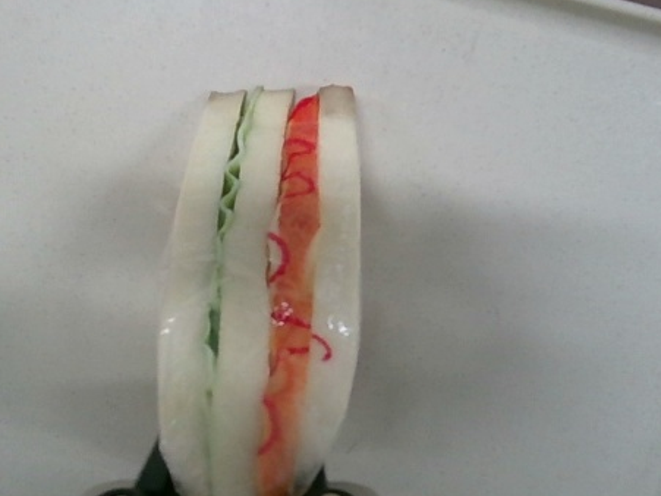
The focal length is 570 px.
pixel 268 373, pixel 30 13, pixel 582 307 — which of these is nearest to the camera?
pixel 268 373

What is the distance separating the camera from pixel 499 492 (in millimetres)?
236

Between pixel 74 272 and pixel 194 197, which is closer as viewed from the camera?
pixel 194 197

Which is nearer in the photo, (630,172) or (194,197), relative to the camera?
(194,197)

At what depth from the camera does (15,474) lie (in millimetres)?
214

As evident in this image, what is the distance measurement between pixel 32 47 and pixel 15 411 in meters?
0.133

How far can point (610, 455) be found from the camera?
235 mm

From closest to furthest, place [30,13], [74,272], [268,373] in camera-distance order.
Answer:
1. [268,373]
2. [30,13]
3. [74,272]

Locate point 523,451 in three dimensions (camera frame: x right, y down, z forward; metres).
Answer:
(0.077, 0.082, 0.231)

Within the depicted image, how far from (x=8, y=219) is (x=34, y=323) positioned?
39 millimetres

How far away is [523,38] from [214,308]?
0.135 metres

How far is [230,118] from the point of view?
15.9 centimetres

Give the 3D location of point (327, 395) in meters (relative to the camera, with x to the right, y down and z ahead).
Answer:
(-0.001, 0.032, 0.121)

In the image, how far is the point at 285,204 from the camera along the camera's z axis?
135 mm

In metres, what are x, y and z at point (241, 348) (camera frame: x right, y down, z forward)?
(-0.019, 0.021, 0.118)

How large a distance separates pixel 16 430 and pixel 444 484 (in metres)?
0.173

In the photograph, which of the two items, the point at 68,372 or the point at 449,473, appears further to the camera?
the point at 449,473

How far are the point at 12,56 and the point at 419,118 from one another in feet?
0.435

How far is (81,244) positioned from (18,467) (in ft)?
0.323

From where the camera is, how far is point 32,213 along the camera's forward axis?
188mm

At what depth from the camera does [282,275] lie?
12.5cm

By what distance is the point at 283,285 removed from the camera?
0.408 ft

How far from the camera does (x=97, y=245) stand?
0.193m
